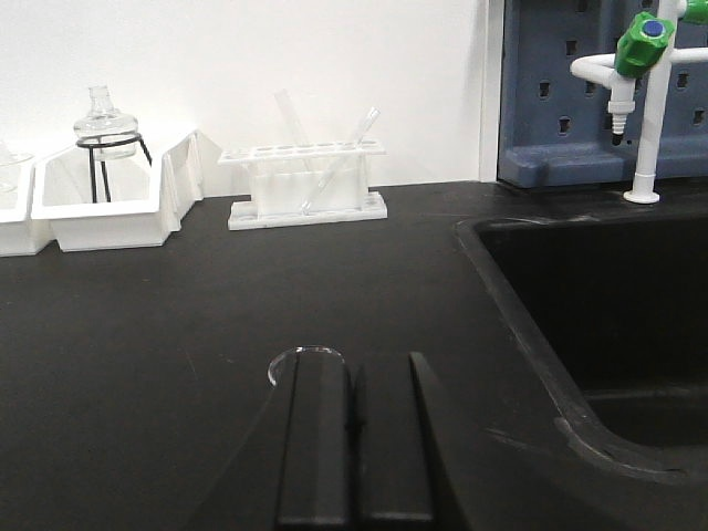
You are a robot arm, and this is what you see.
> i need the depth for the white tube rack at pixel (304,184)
roughly 75.9 cm
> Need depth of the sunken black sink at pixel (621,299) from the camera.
roughly 75.1 cm
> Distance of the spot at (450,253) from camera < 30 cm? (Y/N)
N
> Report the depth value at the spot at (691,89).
roughly 83.5 cm
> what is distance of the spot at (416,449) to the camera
roughly 8.9 cm
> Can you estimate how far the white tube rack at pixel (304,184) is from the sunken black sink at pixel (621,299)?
roughly 45.9 cm
